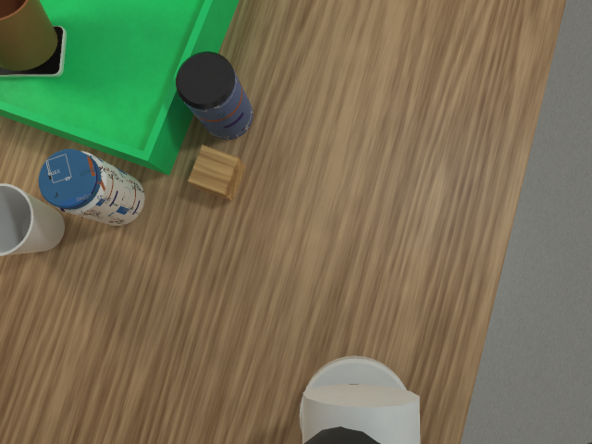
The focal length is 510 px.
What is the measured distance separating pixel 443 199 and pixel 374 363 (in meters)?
0.22

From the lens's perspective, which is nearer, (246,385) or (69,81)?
(246,385)

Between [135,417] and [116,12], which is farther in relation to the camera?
[116,12]

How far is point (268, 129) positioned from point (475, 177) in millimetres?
269

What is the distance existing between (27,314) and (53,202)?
0.690 ft

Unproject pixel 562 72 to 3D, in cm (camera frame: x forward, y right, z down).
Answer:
(154.4, 80.6, -45.1)

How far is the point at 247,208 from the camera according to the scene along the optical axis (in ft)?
2.15

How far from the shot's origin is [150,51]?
0.69 meters

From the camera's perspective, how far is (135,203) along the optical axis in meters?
0.64

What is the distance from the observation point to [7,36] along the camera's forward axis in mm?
618

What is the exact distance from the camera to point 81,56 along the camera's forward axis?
0.70 meters

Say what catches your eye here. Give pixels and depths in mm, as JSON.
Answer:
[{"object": "jar", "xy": [91, 188], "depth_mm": 536}, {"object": "can", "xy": [215, 94], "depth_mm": 550}, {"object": "cup", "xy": [18, 223], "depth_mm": 669}, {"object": "block", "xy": [216, 173], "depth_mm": 614}]

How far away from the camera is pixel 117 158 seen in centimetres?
68.0

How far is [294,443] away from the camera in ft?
2.00

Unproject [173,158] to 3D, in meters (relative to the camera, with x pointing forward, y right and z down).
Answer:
(0.664, -0.159, -0.082)

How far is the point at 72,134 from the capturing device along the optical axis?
61.0cm

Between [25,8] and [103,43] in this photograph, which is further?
[103,43]

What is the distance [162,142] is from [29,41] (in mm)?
218
